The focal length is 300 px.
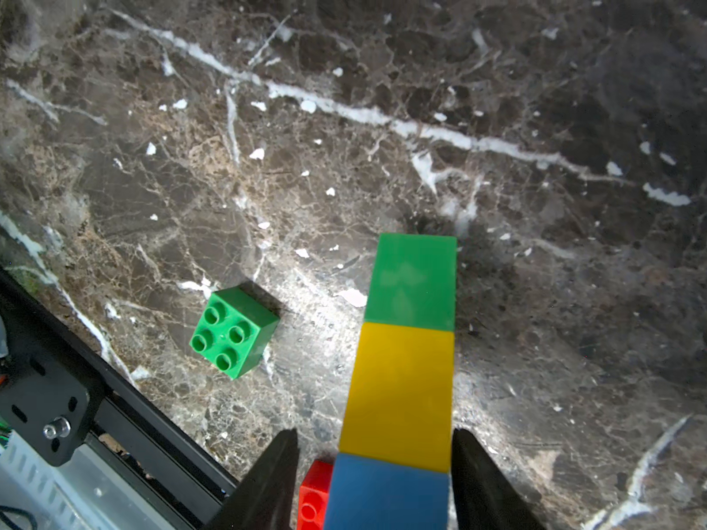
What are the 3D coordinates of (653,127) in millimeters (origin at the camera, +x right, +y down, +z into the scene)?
(123, -52, 115)

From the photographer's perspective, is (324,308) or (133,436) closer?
(324,308)

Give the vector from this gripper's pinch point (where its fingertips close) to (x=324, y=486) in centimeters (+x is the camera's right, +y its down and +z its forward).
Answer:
(-2.2, 5.4, 5.9)

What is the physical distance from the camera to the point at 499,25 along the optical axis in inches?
5.06

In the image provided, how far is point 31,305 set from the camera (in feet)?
0.727

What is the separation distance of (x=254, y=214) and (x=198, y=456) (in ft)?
0.483

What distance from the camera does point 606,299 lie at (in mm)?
124

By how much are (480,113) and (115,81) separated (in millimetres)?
207

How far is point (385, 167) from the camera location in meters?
0.147

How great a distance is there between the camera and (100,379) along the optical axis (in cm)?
21.0

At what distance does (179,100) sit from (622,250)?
23.4 centimetres

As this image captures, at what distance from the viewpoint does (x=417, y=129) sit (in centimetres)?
14.1

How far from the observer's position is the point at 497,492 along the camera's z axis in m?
0.064

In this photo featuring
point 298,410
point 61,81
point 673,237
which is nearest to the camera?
point 673,237

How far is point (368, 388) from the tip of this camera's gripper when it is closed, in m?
0.021

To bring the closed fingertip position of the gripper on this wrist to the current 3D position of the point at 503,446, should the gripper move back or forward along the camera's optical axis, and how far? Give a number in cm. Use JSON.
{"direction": "forward", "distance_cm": 4.7}

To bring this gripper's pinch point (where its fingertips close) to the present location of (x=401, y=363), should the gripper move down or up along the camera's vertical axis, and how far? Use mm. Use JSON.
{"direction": "up", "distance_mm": 25}

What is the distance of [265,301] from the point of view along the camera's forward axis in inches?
6.72

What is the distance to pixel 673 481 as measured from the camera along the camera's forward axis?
0.399 ft

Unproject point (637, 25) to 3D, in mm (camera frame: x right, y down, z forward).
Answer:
(114, -90, 115)

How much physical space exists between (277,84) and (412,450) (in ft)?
0.541

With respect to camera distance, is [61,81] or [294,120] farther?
[61,81]

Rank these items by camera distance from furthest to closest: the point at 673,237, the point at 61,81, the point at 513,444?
the point at 61,81, the point at 513,444, the point at 673,237

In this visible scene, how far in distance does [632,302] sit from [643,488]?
81 millimetres

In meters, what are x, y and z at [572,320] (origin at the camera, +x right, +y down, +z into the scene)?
(0.100, 0.024, 0.129)

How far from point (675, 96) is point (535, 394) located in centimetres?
13.0
